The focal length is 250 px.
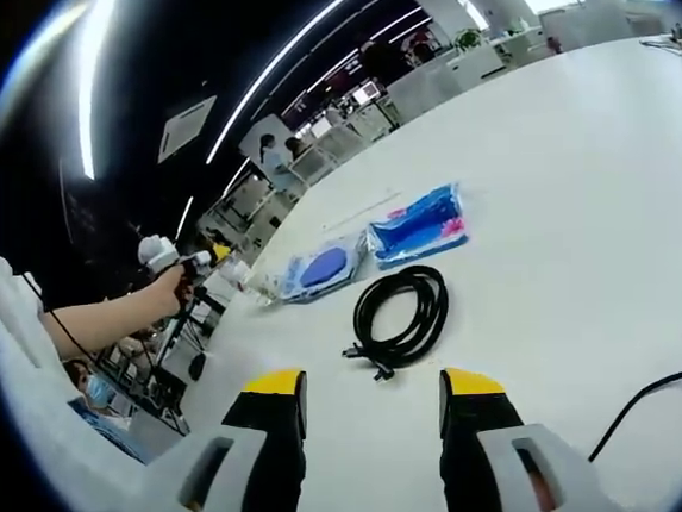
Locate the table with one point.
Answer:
(593,183)

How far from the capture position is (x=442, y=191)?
0.936 ft

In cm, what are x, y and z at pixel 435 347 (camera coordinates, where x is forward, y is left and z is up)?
(19.2, -7.8, -7.7)

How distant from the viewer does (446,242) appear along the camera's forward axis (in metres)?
0.263

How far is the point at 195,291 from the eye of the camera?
0.885 metres

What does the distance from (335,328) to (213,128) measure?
4.855 meters

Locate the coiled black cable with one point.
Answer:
(404, 317)

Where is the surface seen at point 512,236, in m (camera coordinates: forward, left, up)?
(0.203, -0.166, 0.020)

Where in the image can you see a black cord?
(650,389)

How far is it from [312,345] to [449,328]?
0.192 metres

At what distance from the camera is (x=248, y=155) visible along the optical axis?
17.828 feet

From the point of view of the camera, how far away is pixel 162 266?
370 mm

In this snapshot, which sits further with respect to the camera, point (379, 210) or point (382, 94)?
point (382, 94)

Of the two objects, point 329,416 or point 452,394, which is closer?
point 452,394

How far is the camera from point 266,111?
530.6 cm

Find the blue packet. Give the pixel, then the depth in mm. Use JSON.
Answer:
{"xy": [419, 226], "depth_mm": 309}

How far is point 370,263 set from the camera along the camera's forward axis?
0.360 m

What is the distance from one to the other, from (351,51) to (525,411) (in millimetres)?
6159

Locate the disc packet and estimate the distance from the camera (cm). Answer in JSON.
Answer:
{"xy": [320, 269], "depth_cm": 43.8}

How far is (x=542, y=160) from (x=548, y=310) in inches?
8.54

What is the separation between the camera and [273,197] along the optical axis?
4.474 meters

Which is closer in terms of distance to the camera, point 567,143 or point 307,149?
point 567,143
